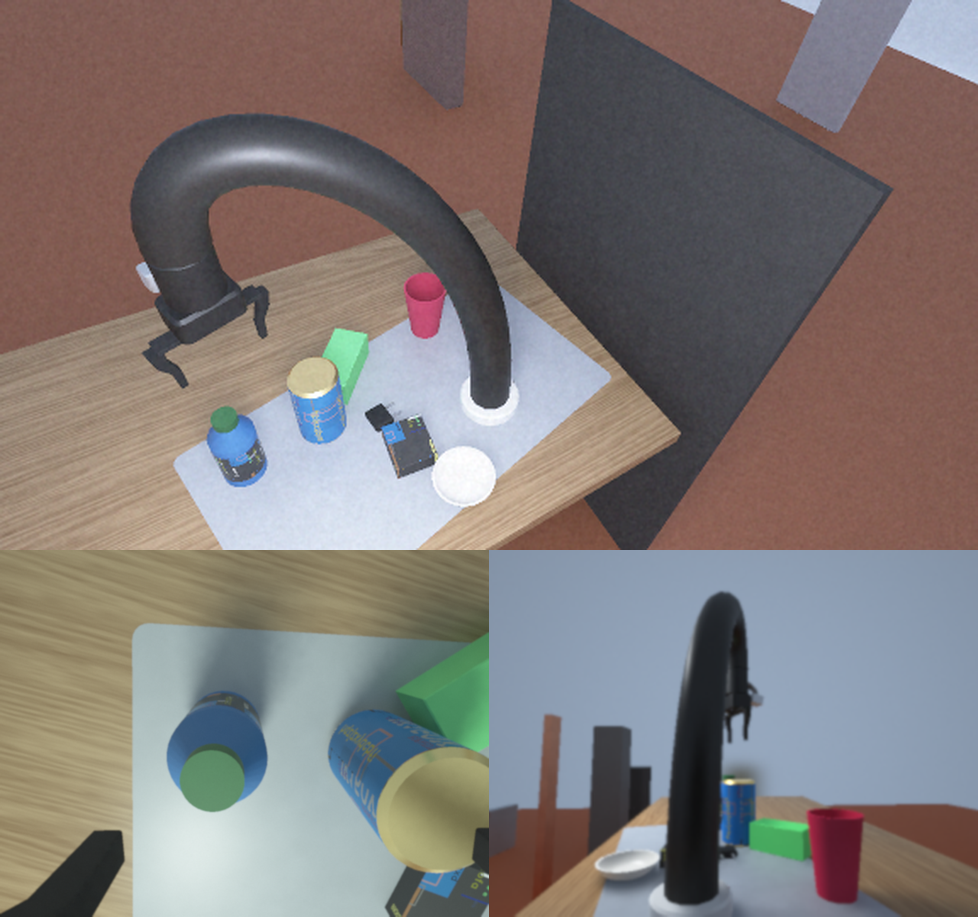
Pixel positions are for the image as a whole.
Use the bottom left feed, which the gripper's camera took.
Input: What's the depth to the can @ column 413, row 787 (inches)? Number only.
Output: 7.4
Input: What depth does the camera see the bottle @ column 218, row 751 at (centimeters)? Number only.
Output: 17.9
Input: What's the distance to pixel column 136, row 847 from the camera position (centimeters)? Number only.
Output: 32.6
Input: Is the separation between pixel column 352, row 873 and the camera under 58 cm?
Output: yes
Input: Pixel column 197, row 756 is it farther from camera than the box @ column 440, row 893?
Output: no
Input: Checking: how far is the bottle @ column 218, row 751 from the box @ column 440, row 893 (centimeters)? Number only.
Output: 23.7
